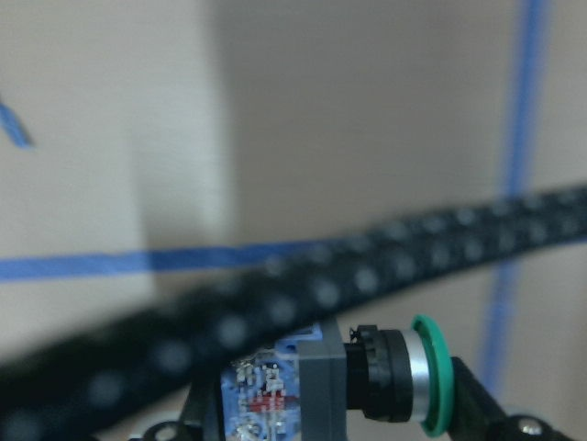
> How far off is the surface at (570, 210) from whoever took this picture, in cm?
19.5 cm
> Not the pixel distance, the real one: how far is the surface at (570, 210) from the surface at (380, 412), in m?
0.135 m
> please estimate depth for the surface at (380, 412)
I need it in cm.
13.2 cm
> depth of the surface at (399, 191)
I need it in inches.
7.4 in
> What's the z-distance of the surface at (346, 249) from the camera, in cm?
18.0 cm
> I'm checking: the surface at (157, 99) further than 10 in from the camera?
no
